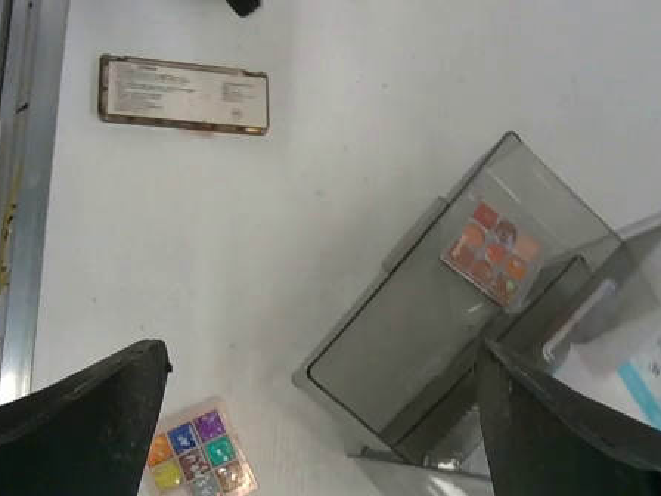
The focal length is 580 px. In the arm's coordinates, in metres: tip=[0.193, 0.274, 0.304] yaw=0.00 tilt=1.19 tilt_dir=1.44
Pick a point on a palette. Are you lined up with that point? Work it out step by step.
Palette: at (198, 471)
Where the gripper would land, going straight down: (204, 418)
Gap right in the image ≈ -0.002 m
Gap up in the image ≈ -0.036 m
Image right, in the arm's axes = (cos(yaw), sin(yaw)) = (cos(0.00), sin(0.00)) = (1.000, 0.000)
Image up, in the arm's axes = (-sin(yaw), cos(yaw)) = (0.000, 1.000)
Move = gap right · image right + gap up · image up = -0.002 · (1.000, 0.000) + (-0.036) · (0.000, 1.000) = (-0.002, -0.036) m
Goal = tip + move = (0.193, 0.274) + (-0.002, -0.036) = (0.191, 0.238) m
Distance to move = √((-0.002)² + (-0.036)²) = 0.036 m
Lined up (within 0.02 m)? 0.036 ≥ 0.02, so no
